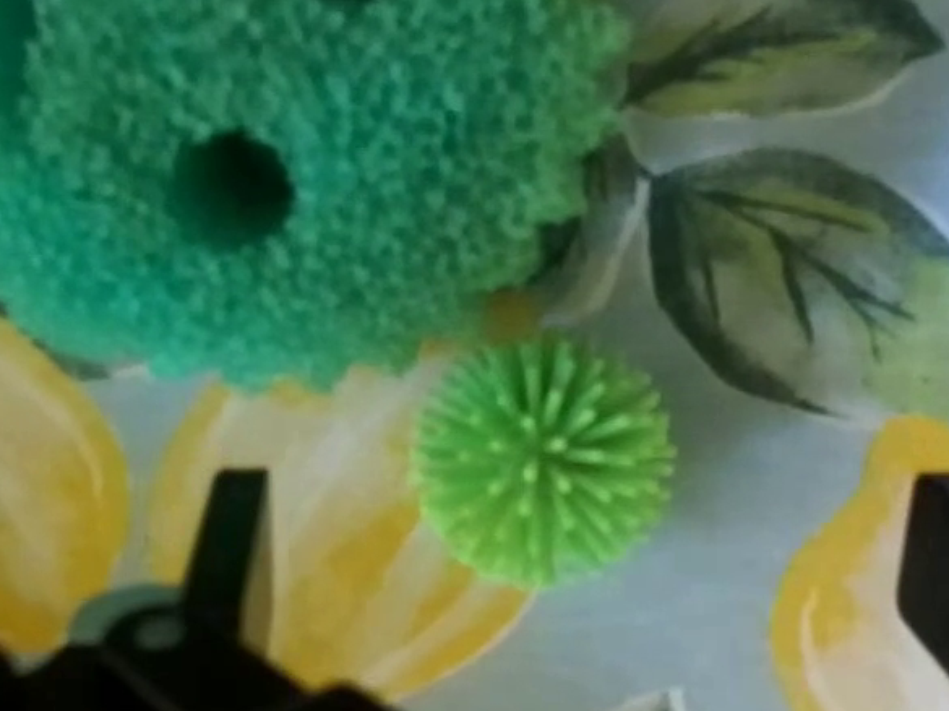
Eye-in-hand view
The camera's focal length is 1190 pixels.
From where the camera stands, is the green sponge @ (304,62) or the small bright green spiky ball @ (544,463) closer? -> The green sponge
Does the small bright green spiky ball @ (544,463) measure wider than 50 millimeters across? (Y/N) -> N
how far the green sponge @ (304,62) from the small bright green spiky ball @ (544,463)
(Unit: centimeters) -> ~6.6 centimeters
